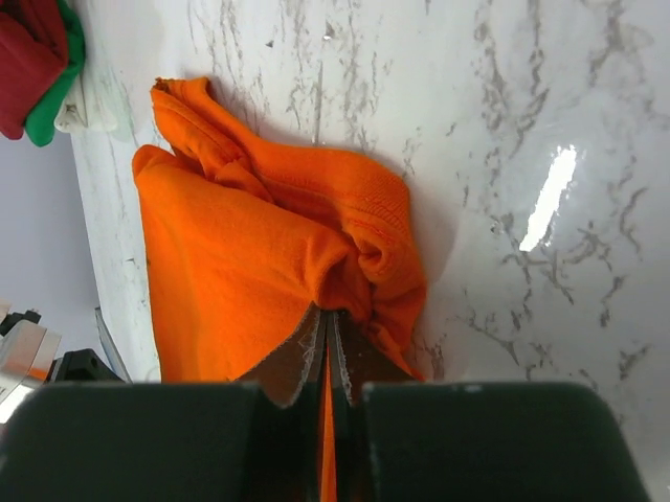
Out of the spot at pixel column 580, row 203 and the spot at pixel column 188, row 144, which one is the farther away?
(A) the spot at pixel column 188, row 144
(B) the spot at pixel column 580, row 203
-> (A) the spot at pixel column 188, row 144
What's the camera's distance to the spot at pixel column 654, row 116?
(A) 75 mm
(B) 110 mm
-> (A) 75 mm
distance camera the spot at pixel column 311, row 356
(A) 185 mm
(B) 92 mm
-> (B) 92 mm
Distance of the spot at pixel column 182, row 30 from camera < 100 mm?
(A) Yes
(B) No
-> (B) No
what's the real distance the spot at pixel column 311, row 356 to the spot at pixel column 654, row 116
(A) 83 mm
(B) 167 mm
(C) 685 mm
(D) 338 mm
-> (A) 83 mm
